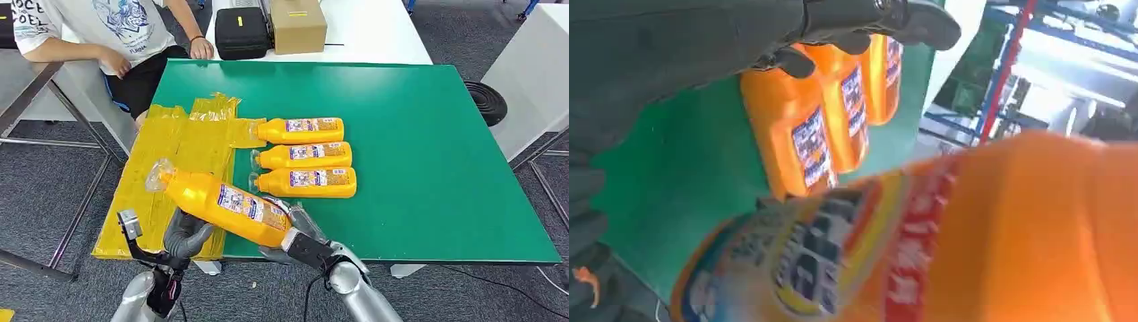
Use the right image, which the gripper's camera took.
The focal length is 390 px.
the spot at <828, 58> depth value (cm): 38.8
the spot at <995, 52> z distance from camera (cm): 242.1
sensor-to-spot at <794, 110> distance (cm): 35.4
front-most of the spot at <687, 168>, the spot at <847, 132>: spot at <687, 168>
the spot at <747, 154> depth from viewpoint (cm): 41.6
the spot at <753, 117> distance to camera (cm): 36.0
